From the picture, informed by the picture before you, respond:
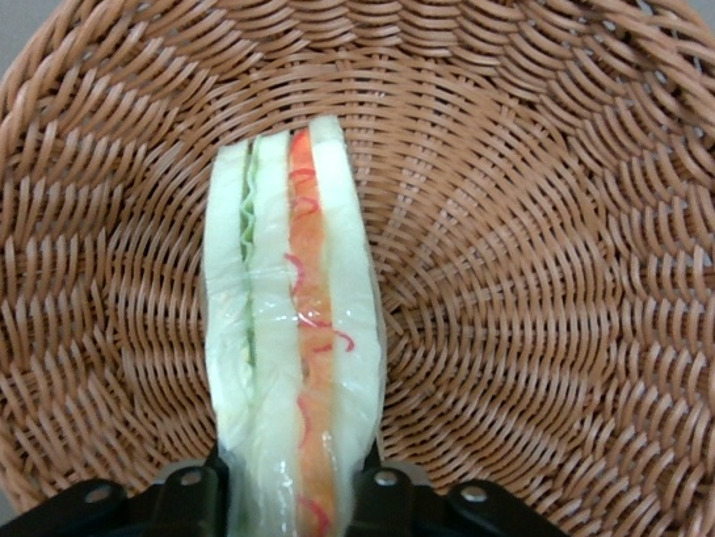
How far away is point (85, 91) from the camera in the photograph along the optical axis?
0.17m

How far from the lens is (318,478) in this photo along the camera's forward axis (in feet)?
0.39

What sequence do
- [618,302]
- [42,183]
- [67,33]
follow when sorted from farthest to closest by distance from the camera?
[618,302] > [42,183] > [67,33]

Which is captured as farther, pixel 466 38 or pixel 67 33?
pixel 466 38

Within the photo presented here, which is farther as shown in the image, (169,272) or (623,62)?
(169,272)

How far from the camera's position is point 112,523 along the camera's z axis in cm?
10.4

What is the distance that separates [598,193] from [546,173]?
0.073ft

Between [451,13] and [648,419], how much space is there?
0.554 ft

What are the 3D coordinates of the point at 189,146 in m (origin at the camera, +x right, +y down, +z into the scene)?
(-0.069, -0.050, 0.206)

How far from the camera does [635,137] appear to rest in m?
0.17

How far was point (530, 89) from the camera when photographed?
19.0 centimetres

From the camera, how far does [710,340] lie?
0.592 ft

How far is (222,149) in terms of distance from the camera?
0.592 ft

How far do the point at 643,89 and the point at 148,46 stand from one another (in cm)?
16.3

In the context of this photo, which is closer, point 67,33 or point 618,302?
point 67,33

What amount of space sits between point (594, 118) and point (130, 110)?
16.9 cm

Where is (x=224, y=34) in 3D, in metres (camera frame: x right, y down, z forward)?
(-0.048, -0.084, 0.181)

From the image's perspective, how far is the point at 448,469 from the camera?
0.23 metres

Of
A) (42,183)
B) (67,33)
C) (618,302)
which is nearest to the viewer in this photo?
(67,33)

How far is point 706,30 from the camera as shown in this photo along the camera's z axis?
0.494 ft

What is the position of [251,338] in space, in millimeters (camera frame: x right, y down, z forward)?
(-29, 19, 136)

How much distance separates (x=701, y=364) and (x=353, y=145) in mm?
151

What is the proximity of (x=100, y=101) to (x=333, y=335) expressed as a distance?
4.79 inches
